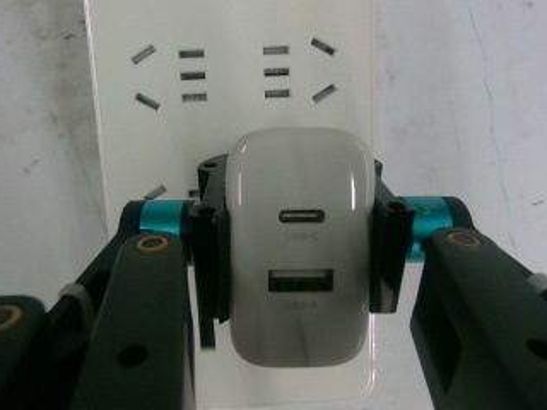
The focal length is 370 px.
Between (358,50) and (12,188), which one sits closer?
(358,50)

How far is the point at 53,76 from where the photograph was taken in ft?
0.430

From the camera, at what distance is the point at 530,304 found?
0.062 meters

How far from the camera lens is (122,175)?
11.0cm

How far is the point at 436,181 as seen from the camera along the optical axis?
149mm

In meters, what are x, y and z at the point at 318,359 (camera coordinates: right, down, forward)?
(0.012, 0.040, 0.097)

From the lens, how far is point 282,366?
97 millimetres

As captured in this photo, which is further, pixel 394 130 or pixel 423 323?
pixel 394 130

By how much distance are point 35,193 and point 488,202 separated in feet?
0.583

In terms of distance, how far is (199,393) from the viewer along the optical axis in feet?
0.393

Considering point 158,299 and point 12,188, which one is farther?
point 12,188

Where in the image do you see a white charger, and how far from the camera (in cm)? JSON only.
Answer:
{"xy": [299, 263], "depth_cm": 9.2}

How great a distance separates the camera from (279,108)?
11.0 cm

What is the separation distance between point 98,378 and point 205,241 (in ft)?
0.136

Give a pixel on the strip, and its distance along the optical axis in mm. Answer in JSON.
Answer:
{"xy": [231, 70], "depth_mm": 107}

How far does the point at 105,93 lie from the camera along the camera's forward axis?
0.350ft

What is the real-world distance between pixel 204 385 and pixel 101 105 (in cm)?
9.5

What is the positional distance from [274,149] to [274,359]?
5.4cm

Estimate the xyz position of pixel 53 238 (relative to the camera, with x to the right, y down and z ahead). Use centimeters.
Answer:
(-8.6, 1.3, 14.0)
